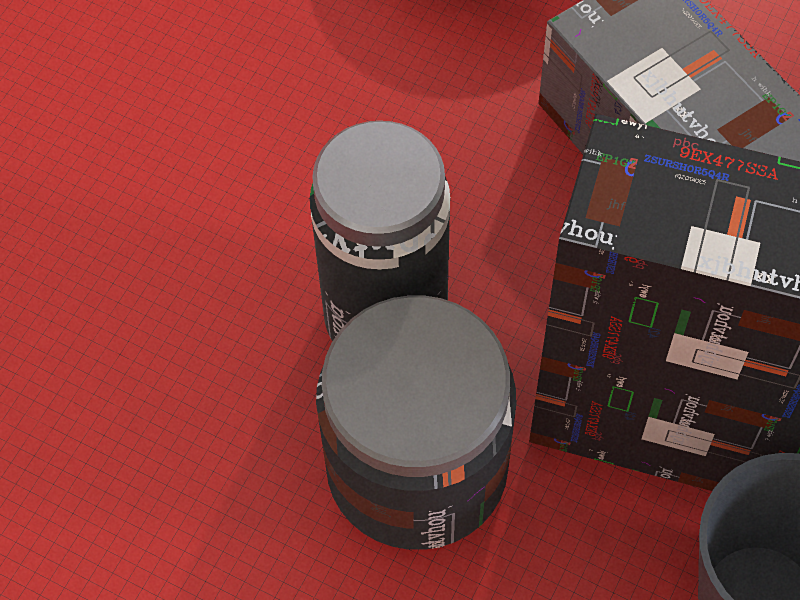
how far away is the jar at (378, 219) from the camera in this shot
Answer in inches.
26.3 inches.

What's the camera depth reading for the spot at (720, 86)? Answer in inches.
30.4 inches.

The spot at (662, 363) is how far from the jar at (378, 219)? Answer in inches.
5.1 inches.

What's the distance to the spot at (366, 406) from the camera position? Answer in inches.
26.2 inches.

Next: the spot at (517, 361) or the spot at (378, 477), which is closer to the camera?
The spot at (378, 477).

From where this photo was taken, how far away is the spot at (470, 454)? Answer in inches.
26.0 inches.

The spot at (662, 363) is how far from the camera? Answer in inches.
25.8 inches.

